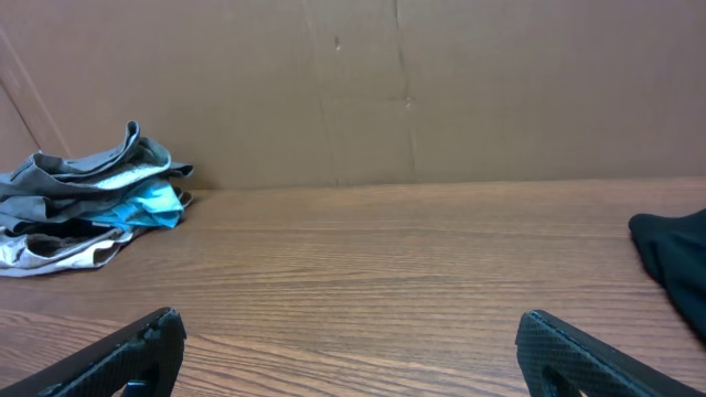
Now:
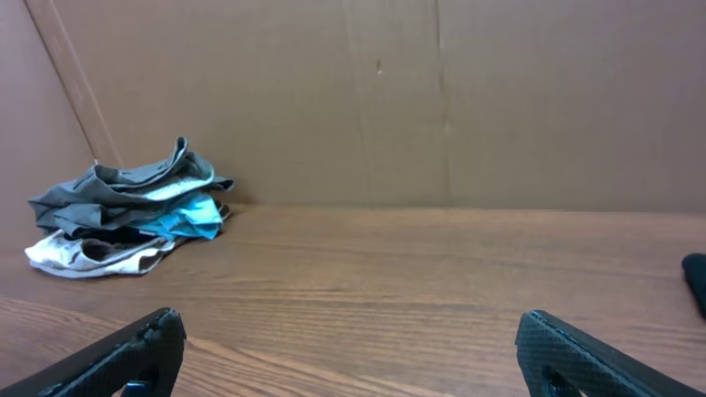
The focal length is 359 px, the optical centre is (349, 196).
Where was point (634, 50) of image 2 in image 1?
[584, 20]
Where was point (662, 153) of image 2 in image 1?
[611, 122]
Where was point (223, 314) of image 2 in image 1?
[186, 302]
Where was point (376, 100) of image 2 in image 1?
[336, 77]
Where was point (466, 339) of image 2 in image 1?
[430, 308]
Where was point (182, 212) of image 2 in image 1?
[138, 201]
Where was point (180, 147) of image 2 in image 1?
[132, 132]
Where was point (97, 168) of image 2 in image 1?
[37, 156]
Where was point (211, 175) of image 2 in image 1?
[168, 161]
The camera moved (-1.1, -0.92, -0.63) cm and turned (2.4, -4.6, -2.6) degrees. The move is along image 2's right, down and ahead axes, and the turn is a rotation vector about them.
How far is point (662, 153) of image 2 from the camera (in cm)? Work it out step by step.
Same point in image 1: (611, 122)
Lens distortion: small
Without the rotation = (611, 122) rotated by (-2.4, 4.6, 2.6) degrees = (659, 147)
Disparity in y = 147 − 153 = -6 px, too small to triangulate
Estimated depth ≈ 50.3 cm
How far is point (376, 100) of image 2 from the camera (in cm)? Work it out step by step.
Same point in image 1: (336, 77)
Lens distortion: small
Without the rotation = (336, 77) rotated by (-2.4, 4.6, 2.6) degrees = (370, 94)
Disparity in x = 370 − 376 = -6 px, too small to triangulate
Estimated depth ≈ 61.6 cm
